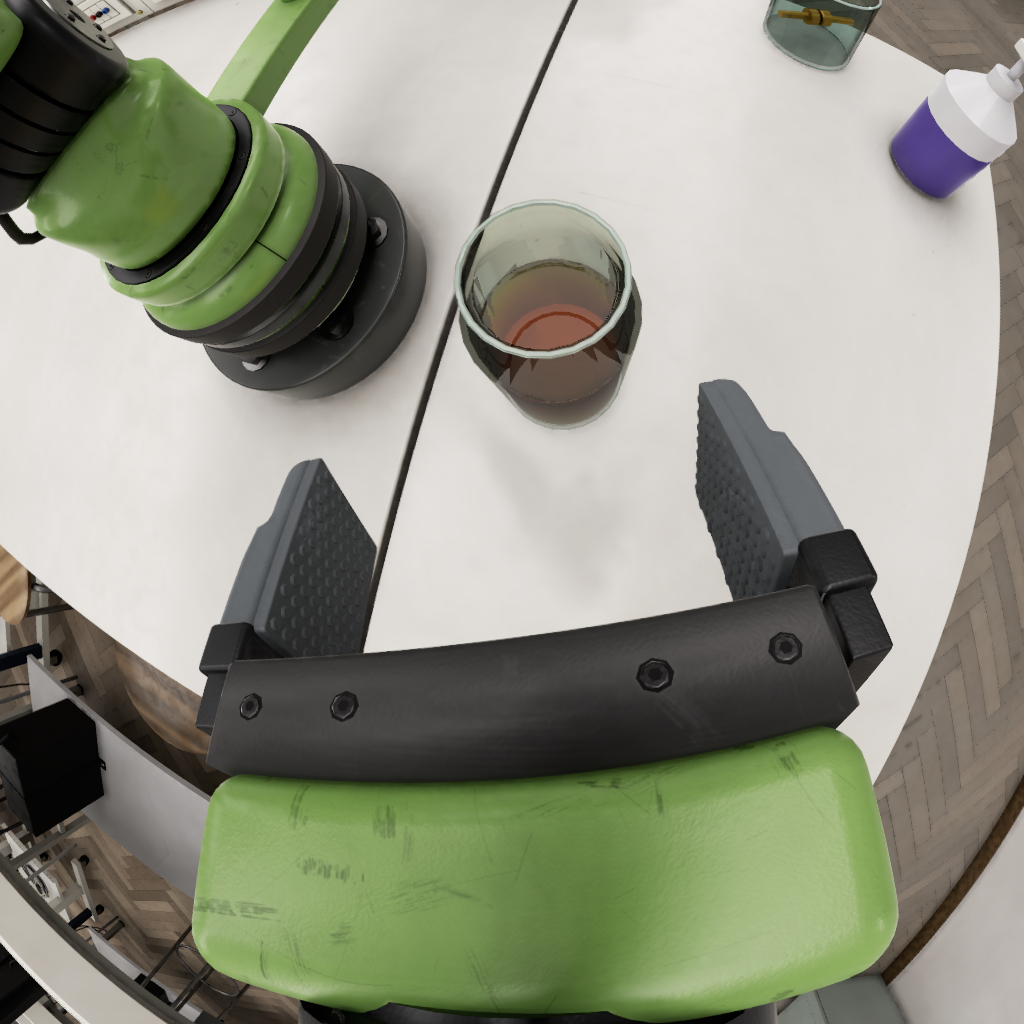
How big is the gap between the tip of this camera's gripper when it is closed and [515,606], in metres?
0.218

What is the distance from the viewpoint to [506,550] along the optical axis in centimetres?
33.5

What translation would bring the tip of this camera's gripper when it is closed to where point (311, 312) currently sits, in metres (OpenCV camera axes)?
(-0.116, -0.104, 0.127)

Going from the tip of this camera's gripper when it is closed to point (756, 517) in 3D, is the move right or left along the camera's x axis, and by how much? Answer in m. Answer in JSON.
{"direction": "right", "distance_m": 0.044}

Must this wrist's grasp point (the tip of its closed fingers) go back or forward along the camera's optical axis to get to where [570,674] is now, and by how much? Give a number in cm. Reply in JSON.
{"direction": "back", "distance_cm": 6.8}

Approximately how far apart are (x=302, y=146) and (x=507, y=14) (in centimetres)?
30.9

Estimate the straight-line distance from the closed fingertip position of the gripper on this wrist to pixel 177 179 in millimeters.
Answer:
189

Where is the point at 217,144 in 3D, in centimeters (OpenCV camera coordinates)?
(-12.9, -16.1, 15.4)

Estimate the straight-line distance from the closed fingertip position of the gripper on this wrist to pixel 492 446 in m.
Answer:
0.205

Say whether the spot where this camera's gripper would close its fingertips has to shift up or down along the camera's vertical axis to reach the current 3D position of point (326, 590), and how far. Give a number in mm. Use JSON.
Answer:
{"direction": "down", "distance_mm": 29}

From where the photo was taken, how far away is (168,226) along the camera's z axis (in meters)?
0.159

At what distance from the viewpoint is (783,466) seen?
8.6cm

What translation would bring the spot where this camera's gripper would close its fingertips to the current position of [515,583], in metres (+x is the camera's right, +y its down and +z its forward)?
(0.001, 0.058, 0.205)

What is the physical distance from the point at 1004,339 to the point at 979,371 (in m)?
1.451

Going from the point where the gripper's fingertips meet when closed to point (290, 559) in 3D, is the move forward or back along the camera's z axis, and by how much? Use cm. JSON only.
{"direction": "back", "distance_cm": 2.8}

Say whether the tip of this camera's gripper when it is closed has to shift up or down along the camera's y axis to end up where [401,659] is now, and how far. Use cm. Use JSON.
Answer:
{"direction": "down", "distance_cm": 3.1}

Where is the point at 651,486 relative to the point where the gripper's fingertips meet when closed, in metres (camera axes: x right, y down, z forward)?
(0.089, -0.007, 0.189)

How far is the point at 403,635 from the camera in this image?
0.349 m

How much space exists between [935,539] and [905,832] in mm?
1704

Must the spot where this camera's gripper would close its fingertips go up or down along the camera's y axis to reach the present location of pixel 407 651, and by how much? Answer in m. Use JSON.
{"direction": "down", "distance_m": 0.030}
